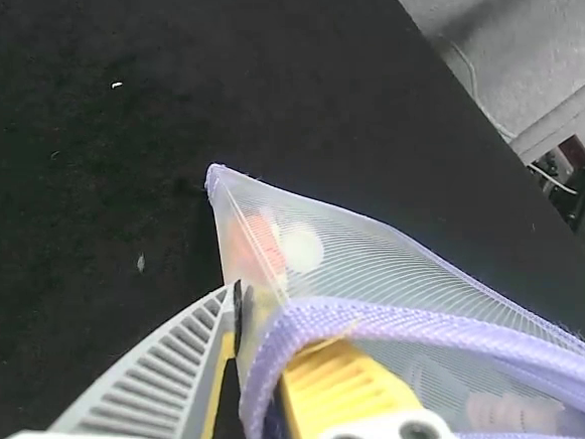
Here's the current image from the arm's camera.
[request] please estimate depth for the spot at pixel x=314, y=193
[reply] The depth is 33.3 cm.
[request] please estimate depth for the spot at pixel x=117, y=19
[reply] The depth is 29.8 cm.
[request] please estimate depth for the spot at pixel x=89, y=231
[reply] The depth is 26.1 cm.
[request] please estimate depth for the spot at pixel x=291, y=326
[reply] The depth is 11.3 cm.
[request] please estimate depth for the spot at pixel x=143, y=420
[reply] The depth is 8.9 cm.
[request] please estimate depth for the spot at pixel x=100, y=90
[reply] The depth is 28.2 cm.
